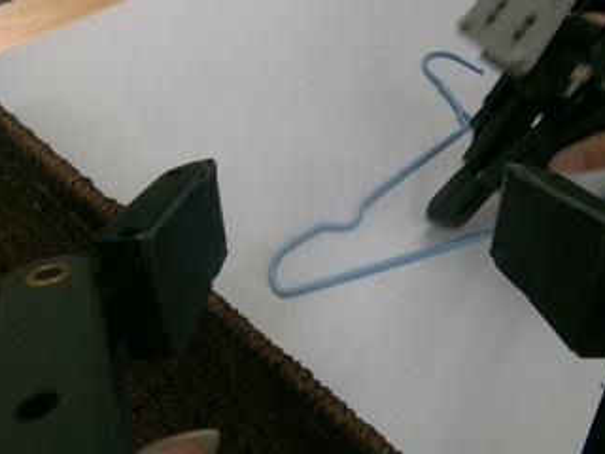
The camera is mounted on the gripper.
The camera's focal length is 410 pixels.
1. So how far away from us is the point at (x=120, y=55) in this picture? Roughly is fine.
36 centimetres
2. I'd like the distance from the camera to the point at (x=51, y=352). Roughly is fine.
6 centimetres
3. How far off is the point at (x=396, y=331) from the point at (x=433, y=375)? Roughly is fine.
3 centimetres
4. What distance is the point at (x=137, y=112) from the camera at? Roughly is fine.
32 centimetres
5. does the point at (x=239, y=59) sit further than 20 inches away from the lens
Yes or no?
No
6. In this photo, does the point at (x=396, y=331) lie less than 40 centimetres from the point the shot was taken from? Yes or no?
Yes
